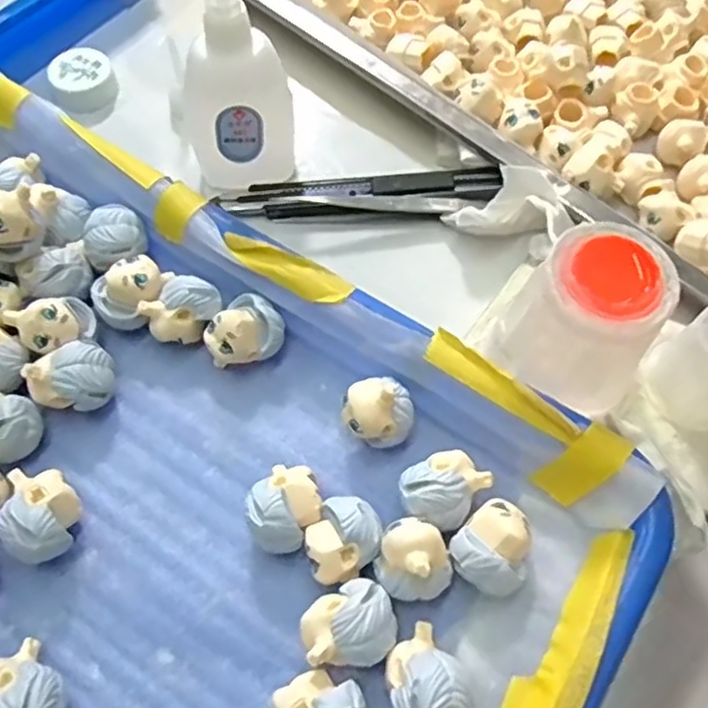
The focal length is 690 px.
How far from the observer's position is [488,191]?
29.4cm

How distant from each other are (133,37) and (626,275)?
273 millimetres

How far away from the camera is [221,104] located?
10.55 inches

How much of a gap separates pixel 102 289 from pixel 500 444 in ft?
0.511

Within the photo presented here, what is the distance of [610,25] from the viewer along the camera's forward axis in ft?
1.084

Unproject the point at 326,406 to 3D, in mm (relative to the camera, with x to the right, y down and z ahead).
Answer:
(-10, 20, 256)

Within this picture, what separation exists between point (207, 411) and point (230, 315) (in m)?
0.036

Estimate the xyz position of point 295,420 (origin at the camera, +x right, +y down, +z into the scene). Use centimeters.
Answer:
(-2.2, 2.4, 25.2)

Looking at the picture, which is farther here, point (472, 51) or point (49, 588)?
point (472, 51)

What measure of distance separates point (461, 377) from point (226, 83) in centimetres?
14.2

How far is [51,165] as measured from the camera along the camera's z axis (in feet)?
0.940

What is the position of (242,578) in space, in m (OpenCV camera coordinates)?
(-0.036, 0.073, 0.225)

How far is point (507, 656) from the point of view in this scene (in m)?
0.208

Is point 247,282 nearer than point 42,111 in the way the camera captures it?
Yes

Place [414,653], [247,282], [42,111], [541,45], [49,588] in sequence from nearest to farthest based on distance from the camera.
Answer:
[414,653] → [49,588] → [247,282] → [42,111] → [541,45]

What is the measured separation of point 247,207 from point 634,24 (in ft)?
0.681

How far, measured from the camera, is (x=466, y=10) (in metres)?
0.335

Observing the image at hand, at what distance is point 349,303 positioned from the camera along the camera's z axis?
242 mm

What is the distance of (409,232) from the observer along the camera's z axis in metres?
0.294

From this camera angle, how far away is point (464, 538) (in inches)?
8.43

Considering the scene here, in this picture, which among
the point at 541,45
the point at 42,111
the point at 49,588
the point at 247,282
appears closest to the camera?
the point at 49,588

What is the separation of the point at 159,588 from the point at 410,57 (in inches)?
9.95

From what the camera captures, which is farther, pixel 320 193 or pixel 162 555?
pixel 320 193
